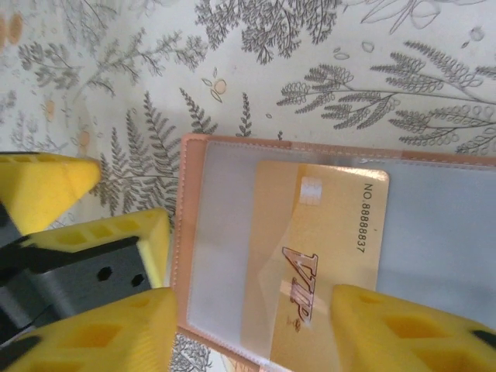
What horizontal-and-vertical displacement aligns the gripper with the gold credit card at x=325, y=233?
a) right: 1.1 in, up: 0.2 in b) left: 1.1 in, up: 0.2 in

a) right: 1.1 in, up: 0.2 in

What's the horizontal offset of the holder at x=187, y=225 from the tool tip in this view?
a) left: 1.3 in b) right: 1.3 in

a) left: 1.3 in

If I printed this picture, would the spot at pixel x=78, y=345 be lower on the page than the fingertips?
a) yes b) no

a) yes

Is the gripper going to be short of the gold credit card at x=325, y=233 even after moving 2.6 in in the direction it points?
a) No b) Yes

a) No

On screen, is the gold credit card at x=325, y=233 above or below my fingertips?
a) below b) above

b) above

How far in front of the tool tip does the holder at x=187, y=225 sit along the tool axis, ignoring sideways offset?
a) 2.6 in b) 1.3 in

a) 2.6 in

